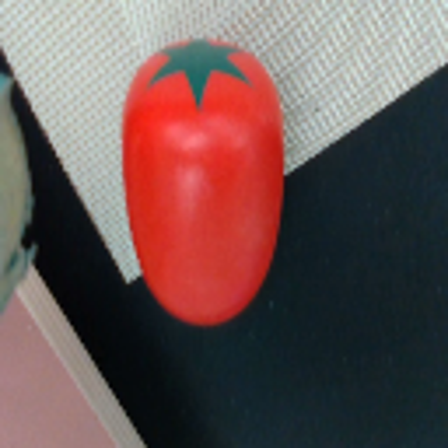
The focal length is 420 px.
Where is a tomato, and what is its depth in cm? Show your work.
Pixel: (204, 127)
Edge pixels: (127, 182), (281, 182)
Size in the image = 281 - 127 = 154 px
Real size: about 4.3 cm
Distance from the camera = focal length * real size / size in the image = 420 * 4.3 / 154 = 11.7 cm
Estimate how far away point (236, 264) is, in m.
0.119
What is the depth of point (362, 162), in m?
0.150
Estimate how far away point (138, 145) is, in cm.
11.2
